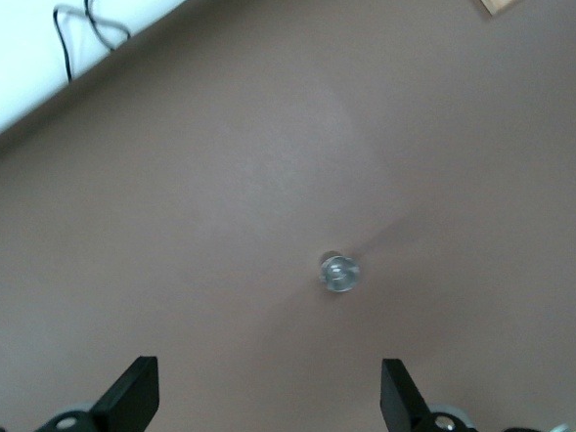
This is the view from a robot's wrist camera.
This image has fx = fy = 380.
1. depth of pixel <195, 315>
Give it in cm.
62.0 cm, roughly.
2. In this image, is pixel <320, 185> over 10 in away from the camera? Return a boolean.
true
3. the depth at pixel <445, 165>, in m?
Pixel <445, 165> sits about 0.607 m away.
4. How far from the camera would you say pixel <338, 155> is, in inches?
Close to 24.1 in.
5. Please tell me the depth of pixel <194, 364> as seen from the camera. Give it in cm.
It's 62.1 cm away.
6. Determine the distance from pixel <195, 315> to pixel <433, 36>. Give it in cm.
I get 59.5 cm.
